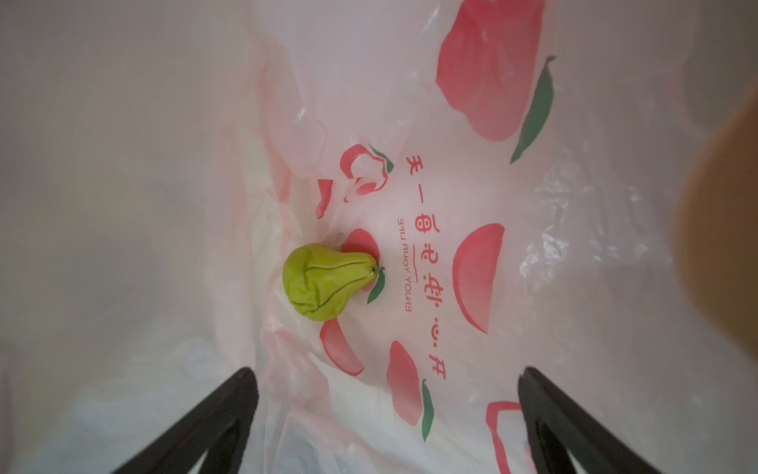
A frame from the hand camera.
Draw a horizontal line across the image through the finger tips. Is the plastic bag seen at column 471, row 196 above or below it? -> Above
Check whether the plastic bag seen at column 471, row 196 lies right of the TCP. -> Yes
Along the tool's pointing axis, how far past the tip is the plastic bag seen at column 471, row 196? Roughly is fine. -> 0.09 m
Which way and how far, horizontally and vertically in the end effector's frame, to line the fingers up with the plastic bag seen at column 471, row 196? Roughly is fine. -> Right by 0.05 m; up by 0.04 m
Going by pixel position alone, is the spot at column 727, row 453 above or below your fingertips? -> Below
